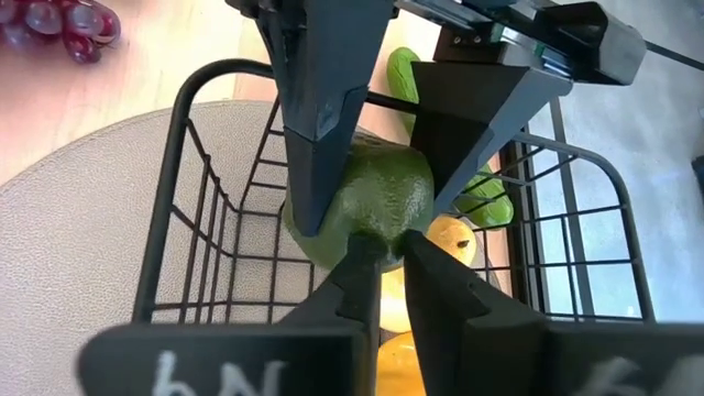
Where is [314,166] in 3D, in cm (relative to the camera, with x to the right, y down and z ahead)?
(-1.0, -0.9, 10.5)

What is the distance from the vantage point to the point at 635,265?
0.18 meters

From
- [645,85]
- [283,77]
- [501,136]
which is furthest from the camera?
[645,85]

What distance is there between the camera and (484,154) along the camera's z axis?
0.13 m

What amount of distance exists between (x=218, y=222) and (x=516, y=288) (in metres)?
0.25

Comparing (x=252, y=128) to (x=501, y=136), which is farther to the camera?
(x=252, y=128)

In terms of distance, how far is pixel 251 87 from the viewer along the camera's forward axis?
257 mm

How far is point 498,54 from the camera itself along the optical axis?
0.407 ft

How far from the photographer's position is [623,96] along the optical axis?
78.81 inches

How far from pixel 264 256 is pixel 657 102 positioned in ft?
9.07

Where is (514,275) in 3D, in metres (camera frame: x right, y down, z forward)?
(0.142, 0.067, 0.308)

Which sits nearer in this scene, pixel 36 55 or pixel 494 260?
pixel 36 55

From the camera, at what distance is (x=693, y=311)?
1.75 m

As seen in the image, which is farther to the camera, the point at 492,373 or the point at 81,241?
the point at 81,241

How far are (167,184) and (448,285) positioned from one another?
7.4cm

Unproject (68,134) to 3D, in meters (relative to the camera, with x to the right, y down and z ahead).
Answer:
(-0.161, -0.036, 0.203)

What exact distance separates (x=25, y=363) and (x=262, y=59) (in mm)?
224

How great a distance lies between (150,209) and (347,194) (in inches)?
5.77

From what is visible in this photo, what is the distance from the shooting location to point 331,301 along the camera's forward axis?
2.64 inches

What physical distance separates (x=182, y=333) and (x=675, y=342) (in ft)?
0.16

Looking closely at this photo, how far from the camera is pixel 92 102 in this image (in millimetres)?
213

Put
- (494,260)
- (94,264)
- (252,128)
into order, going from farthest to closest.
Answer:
(494,260) → (252,128) → (94,264)

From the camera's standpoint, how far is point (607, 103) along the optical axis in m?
1.92
